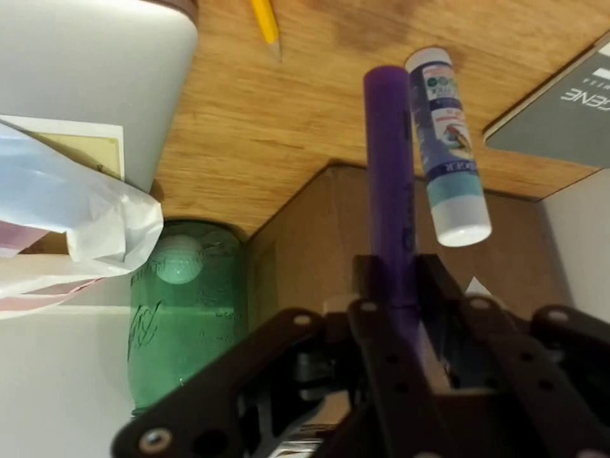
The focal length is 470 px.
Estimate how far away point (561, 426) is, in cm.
7.5
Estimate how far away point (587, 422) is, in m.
0.076
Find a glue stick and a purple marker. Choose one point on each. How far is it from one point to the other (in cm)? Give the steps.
Glue stick: at (458, 207), depth ~ 19.4 cm
Purple marker: at (390, 167), depth ~ 16.7 cm
Difference in the image plane ~ 3.5 cm
Depth difference = 19.4 - 16.7 = 2.7 cm
Total distance = sqrt(difference in the image plane**2 + depth difference**2) = sqrt(3.5**2 + 2.7**2) = 4.4 cm
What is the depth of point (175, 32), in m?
0.182
